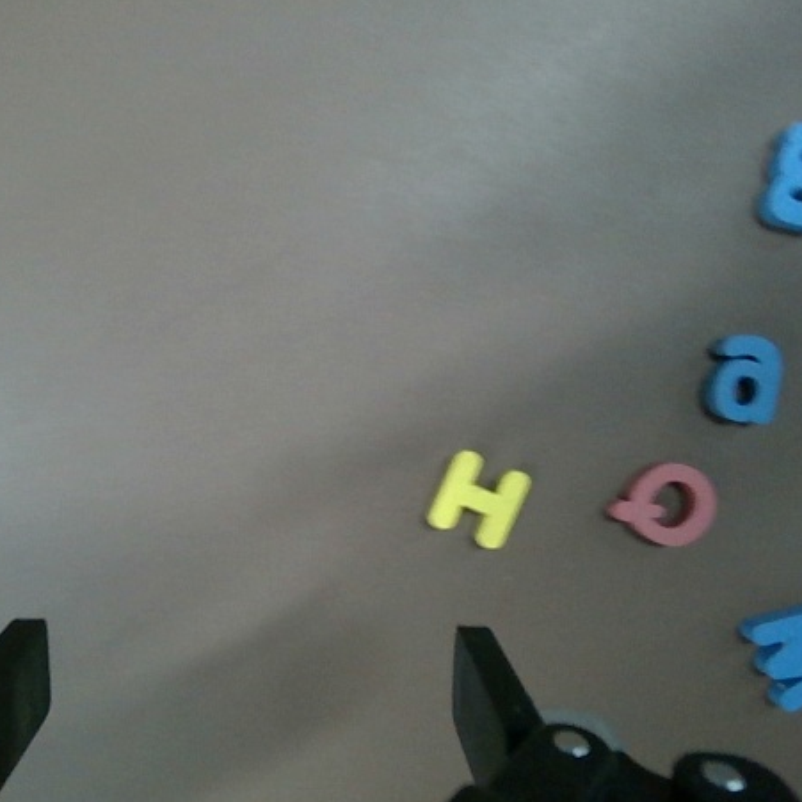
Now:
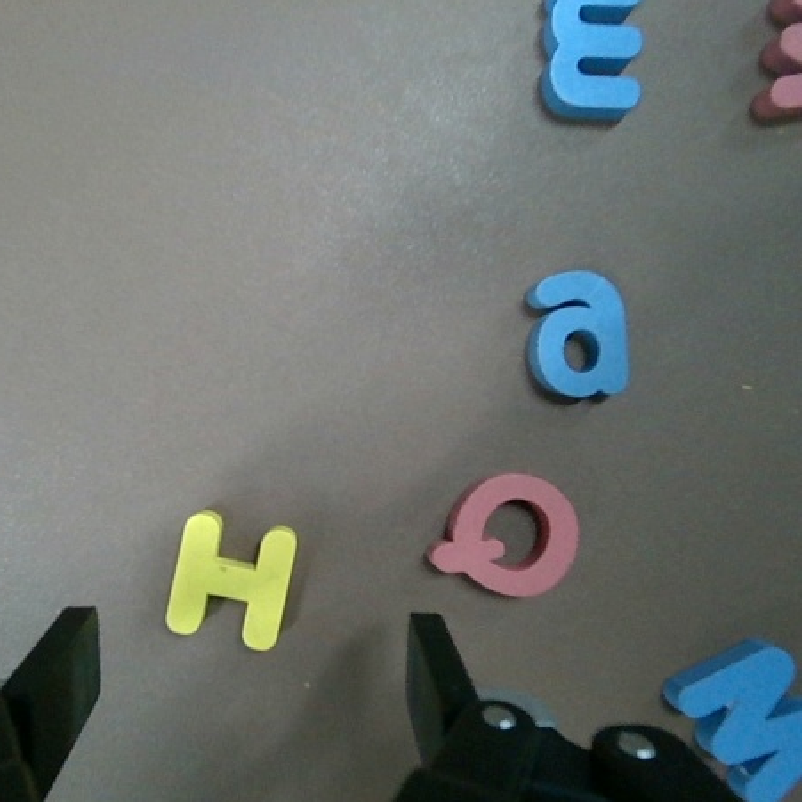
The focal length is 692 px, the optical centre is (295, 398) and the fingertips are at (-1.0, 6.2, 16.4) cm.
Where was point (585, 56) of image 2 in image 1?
[798, 186]
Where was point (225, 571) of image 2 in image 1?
[476, 492]
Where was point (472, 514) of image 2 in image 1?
[644, 486]
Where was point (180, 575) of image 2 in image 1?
[443, 490]
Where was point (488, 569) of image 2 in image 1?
[647, 523]
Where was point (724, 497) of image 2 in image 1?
out of view
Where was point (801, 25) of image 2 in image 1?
out of view
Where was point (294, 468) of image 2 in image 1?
[529, 435]
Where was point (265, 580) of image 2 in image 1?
[501, 502]
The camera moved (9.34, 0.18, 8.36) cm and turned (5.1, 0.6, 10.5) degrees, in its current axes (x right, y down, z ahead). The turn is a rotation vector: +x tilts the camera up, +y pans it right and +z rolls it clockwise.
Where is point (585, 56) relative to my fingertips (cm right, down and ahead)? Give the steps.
Match in image 1: (798, 186)
Lens distortion: small
Corrected for the turn = (798, 186) rotated by (-5.1, -0.6, -10.5) degrees = (733, 169)
Shift in x = 733 − 585 = 148 px
Pixels from centre = 733 − 295 = 438 px
Depth = (focal length × move right − pixels from centre × move ahead) / shift = (692 × 9.34 − 438 × 8.36) / 148 = (6463.28 − 3661.68) / 148 = 2801.6 / 148 = 18.9 cm
Right of the camera ≈ 8.0 cm
Down from the camera ≈ -9.5 cm
From the fingertips = (right, down, depth) − fingertips = (8.0, -9.5, 18.9) − (-1.0, 6.2, 16.4) = (9.0, -15.7, 2.5) cm
Between the fingers? no
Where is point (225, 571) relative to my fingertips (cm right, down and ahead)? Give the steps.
Match in image 1: (476, 492)
Lens distortion: small
Corrected for the turn = (476, 492) rotated by (-5.1, -0.6, -10.5) degrees = (491, 520)
Shift in x = 491 − 225 = 266 px
Pixels from centre = 491 − 295 = 196 px
Depth = (focal length × move right − pixels from centre × move ahead) / shift = (692 × 9.34 − 196 × 8.36) / 266 = (6463.28 − 1638.56) / 266 = 4824.72 / 266 = 18.1 cm
Right of the camera = (x − centre x) × depth / focal length = (225 − 295) × 18.1 / 692 = -1.8 cm
Down from the camera = (y − centre y) × depth / focal length = (571 − 398) × 18.1 / 692 = 4.5 cm
From the fingertips = (right, down, depth) − fingertips = (-1.8, 4.5, 18.1) − (-1.0, 6.2, 16.4) = (-0.8, -1.7, 1.7) cm
Between the fingers? no
